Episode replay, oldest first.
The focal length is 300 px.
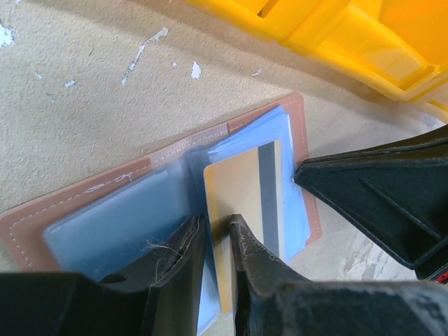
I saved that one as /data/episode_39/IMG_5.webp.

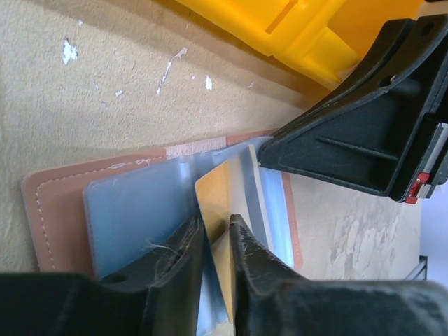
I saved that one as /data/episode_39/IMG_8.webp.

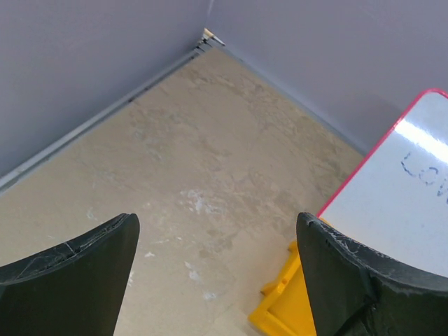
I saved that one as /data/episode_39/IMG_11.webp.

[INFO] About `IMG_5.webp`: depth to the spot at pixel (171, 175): 5.5in
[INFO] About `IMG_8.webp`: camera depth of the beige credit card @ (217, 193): 6.1in
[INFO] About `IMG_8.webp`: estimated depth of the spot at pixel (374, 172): 7.1in
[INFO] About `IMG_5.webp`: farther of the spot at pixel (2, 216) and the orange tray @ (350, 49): The orange tray @ (350, 49)
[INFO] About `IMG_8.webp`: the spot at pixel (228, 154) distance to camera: 6.6in
